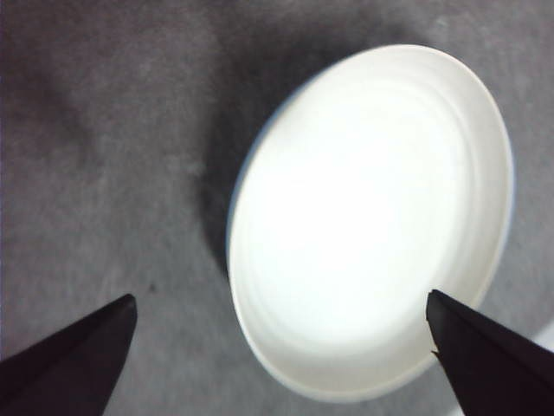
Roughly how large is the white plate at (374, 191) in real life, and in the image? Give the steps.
Real span ≈ 20.4 cm
Opposite edges: (292, 389), (443, 52)
Span in pixels = sqrt((443 - 292)^2 + (389 - 52)^2) = 369 px
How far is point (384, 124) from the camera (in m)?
0.231
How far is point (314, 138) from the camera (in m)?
0.212
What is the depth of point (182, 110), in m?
0.194
